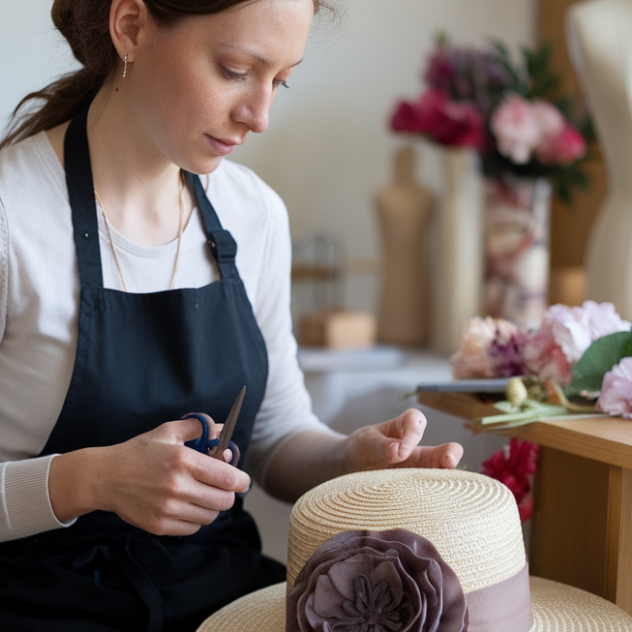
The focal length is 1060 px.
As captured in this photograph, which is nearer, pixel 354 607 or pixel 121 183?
pixel 354 607

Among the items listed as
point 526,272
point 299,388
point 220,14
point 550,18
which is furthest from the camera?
point 550,18

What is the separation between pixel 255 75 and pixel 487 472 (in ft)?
1.74

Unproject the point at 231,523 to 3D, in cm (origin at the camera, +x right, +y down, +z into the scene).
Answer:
(-9, 23, 116)

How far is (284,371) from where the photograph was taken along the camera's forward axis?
4.17ft

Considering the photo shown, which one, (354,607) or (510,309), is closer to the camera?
(354,607)

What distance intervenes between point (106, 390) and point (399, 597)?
0.39m

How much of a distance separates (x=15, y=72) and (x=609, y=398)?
4.70 ft

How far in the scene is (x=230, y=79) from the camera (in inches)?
39.6

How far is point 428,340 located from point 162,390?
135 centimetres

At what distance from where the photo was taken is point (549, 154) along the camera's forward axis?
218 cm

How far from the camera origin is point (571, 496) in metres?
1.20

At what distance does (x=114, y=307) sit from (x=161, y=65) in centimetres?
24

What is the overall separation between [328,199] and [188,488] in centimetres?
165

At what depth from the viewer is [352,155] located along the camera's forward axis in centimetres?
246

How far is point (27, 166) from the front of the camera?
1069mm

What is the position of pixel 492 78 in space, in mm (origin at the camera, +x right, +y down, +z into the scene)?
(369, -499, 2263)

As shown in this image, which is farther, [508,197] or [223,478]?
[508,197]

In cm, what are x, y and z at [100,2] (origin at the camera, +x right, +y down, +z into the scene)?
(-22, -32, 106)

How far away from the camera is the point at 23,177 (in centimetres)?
106

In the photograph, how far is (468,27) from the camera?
2.53m

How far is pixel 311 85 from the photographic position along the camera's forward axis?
7.84 feet

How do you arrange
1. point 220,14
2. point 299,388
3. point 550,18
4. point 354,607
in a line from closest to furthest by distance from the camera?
1. point 354,607
2. point 220,14
3. point 299,388
4. point 550,18
